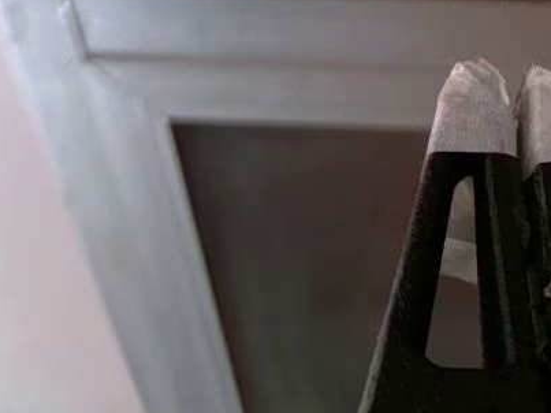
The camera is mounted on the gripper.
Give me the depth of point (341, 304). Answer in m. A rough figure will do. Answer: 0.56 m
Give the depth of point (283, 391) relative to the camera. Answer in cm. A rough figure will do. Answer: 65 cm
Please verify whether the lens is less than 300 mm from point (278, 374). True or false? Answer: false
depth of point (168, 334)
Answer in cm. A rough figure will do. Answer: 61 cm
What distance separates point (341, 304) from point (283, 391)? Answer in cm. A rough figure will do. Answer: 11 cm
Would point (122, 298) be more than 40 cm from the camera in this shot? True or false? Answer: true
